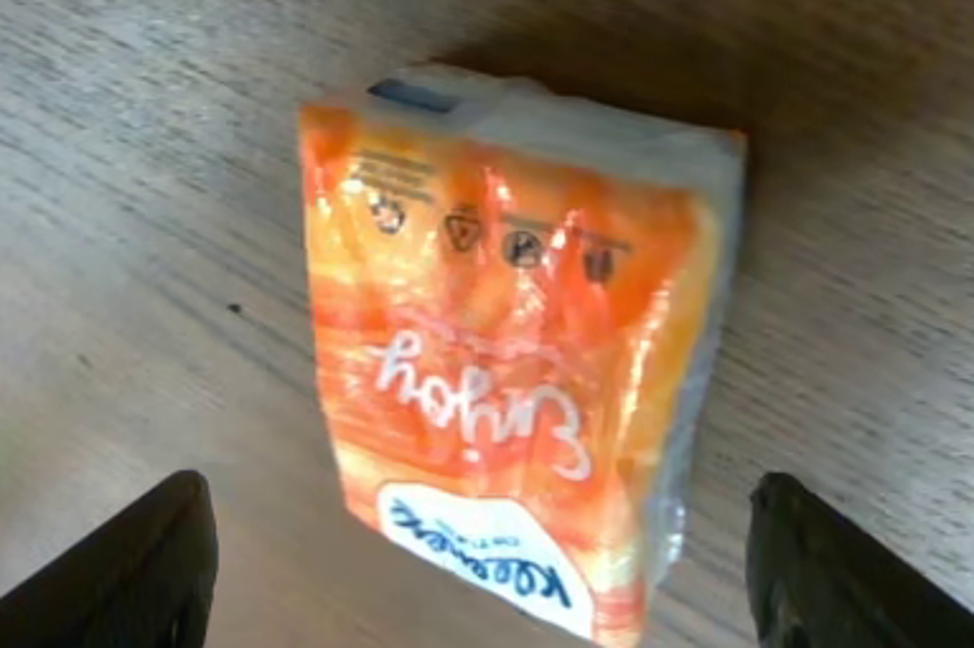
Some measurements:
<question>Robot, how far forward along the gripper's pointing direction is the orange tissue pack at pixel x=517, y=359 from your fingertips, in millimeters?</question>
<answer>7 millimeters</answer>
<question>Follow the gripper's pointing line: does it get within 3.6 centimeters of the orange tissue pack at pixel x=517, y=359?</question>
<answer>yep</answer>
